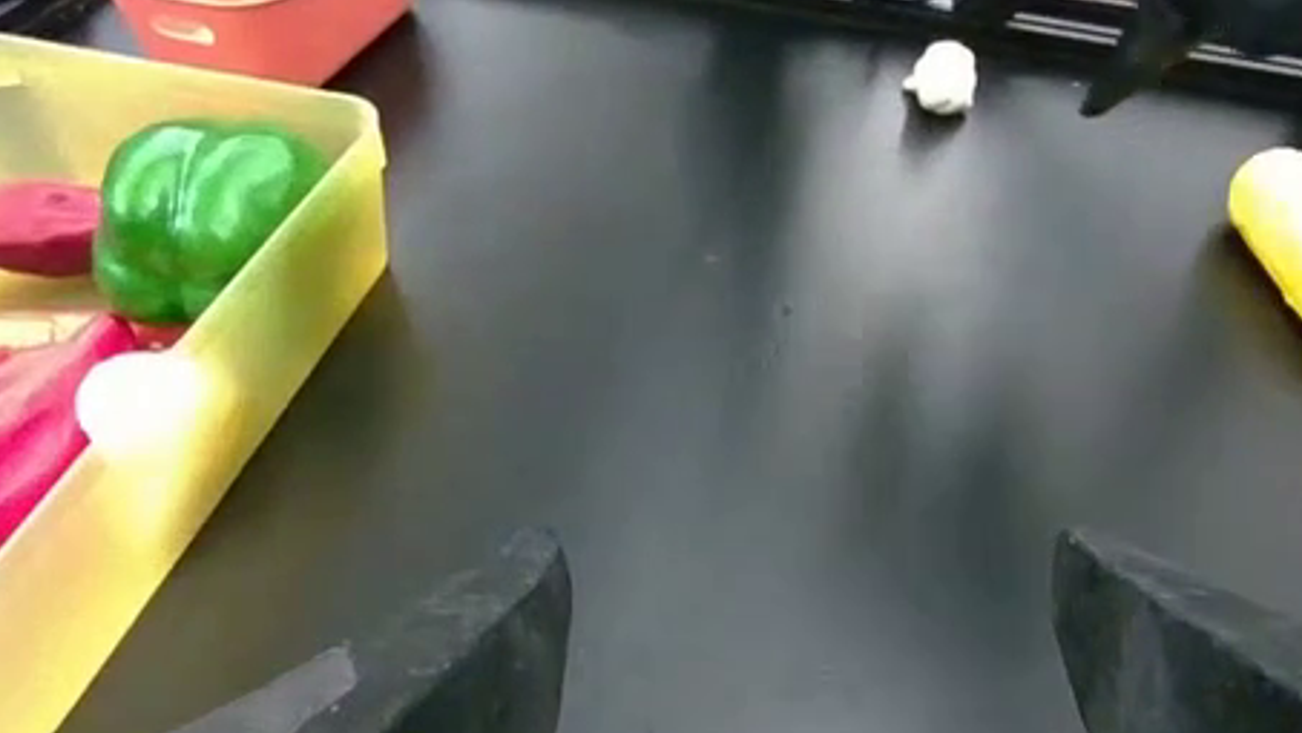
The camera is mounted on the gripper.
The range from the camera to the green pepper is 30.9 cm.
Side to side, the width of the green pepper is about 7.8 cm.
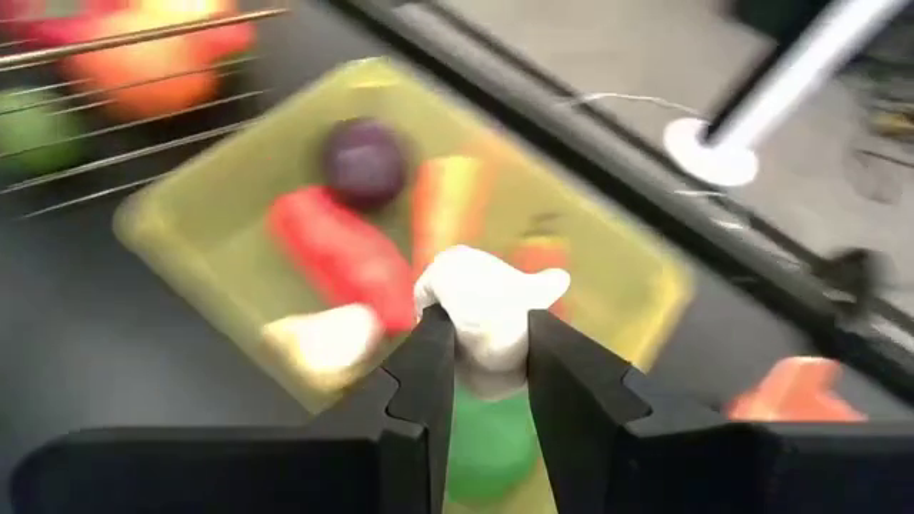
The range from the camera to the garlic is 10.4 cm.
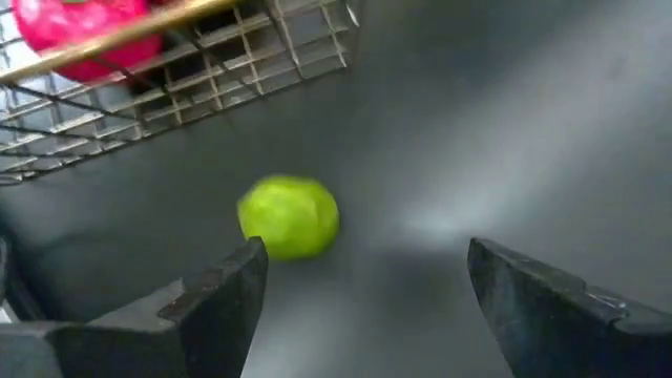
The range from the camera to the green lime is 17.2 cm.
